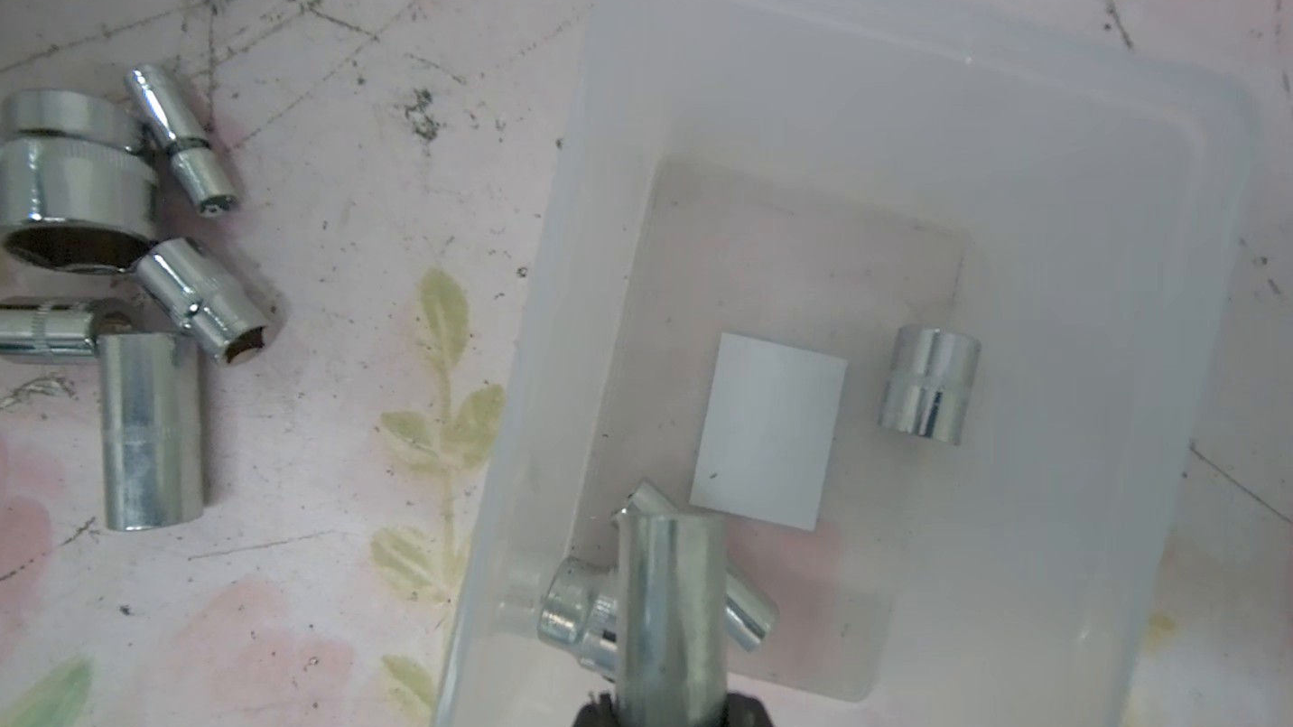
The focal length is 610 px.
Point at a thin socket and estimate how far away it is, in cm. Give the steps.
Location: (668, 547)
Endpoints: (617, 706), (723, 708)
Apparent size = sqrt((723 - 617)^2 + (708 - 706)^2) = 106 px
Actual size ≈ 1.5 cm
Distance = focal length * actual size / apparent size = 610 * 1.5 / 106 = 8.6 cm
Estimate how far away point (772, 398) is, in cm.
16.7
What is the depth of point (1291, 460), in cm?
17.0
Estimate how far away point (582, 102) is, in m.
0.17
